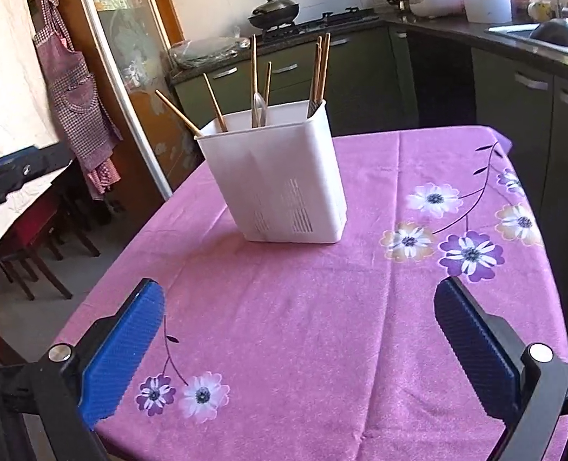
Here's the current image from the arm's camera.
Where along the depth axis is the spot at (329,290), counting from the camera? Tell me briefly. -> In this image, the depth of the spot at (329,290) is roughly 1.1 ft.
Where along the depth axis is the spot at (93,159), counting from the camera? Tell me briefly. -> In this image, the depth of the spot at (93,159) is roughly 4.2 ft.
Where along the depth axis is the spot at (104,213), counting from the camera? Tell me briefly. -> In this image, the depth of the spot at (104,213) is roughly 7.5 ft.
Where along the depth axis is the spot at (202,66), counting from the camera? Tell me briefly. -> In this image, the depth of the spot at (202,66) is roughly 5.6 ft.
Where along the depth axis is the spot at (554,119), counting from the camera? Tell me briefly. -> In this image, the depth of the spot at (554,119) is roughly 1.8 ft.
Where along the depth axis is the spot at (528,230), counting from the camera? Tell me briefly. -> In this image, the depth of the spot at (528,230) is roughly 1.0 ft.
